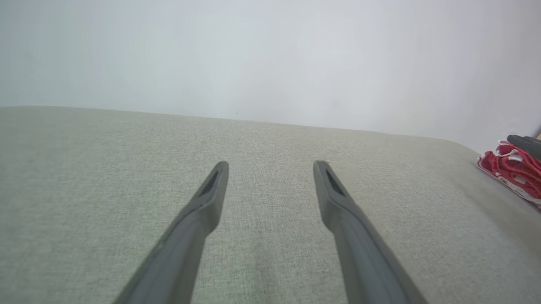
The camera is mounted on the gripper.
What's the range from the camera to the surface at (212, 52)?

19.3 in

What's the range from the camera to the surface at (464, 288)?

6.7 in

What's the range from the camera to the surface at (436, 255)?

7.5 in

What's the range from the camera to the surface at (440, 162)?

14.7 in

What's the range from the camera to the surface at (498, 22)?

22.3 in

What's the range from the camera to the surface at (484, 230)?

9.2 in

